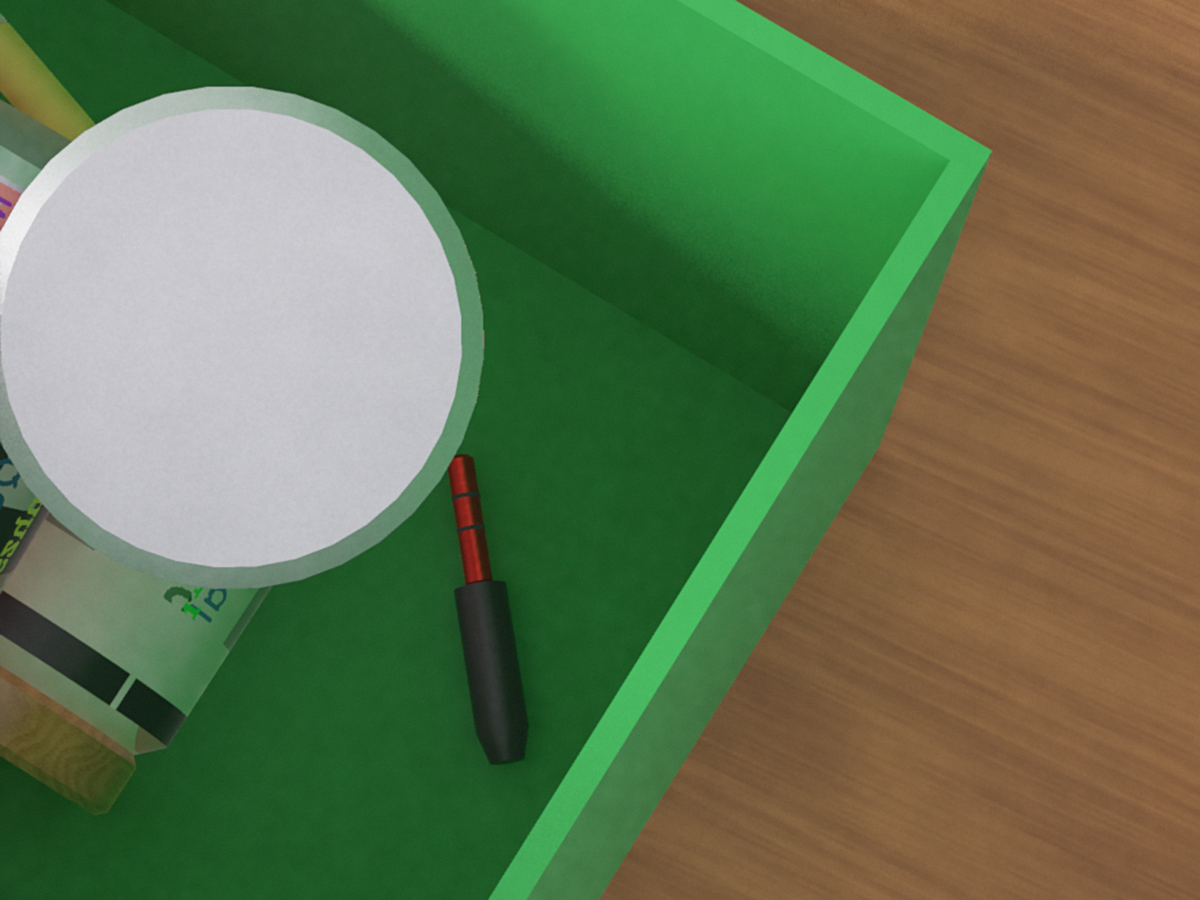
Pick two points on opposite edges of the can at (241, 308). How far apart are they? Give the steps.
True size ≈ 8.4 cm
Opposite edges: (241, 587), (242, 87)
Size in pixels = √((242 - 241)² + (587 - 87)²) = 500 px
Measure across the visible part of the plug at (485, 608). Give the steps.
True size ≈ 1.1 cm
Opposite edges: (457, 613), (509, 604)
Size in pixels = √((509 - 457)² + (613 - 604)²) = 53 px
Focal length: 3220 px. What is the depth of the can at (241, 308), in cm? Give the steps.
Distance = focal length × true size / size in pixels = 3220 × 8.4 / 500 = 54.1 cm
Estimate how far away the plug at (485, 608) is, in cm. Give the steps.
Distance = focal length × true size / size in pixels = 3220 × 1.1 / 53 = 66.8 cm
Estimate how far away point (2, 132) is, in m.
0.588
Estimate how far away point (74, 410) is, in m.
0.537
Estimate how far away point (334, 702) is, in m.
0.714
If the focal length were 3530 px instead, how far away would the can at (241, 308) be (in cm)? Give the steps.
Distance = focal length × true size / size in pixels = 3530 × 8.4 / 500 = 59.3 cm
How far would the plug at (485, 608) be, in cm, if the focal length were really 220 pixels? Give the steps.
Distance = focal length × true size / size in pixels = 220 × 1.1 / 53 = 4.6 cm
